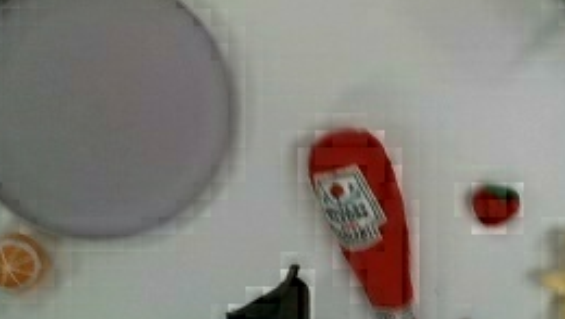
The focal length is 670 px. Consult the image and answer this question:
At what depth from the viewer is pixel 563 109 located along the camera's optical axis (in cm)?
62.8

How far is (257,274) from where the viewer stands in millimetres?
640

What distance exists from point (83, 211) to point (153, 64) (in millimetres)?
149

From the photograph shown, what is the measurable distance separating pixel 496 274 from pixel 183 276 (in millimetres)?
299

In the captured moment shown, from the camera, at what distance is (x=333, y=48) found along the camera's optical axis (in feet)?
2.09

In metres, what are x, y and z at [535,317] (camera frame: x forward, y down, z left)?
(0.624, 0.152, -0.242)

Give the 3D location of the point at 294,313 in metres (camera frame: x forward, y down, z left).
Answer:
(0.134, 0.031, -0.002)

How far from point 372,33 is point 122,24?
228mm

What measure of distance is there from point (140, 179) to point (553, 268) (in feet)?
1.30

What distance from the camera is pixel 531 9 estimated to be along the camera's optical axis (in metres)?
0.63

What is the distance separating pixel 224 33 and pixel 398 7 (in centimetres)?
16.6

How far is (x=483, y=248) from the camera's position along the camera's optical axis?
2.064 ft

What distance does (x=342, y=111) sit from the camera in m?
0.64

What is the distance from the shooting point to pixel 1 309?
0.65 metres

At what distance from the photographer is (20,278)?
2.054 ft

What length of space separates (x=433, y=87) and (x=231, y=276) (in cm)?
26.4

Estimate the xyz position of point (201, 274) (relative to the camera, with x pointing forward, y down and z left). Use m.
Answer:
(0.643, 0.110, 0.077)

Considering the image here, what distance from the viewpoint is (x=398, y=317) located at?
0.60 metres
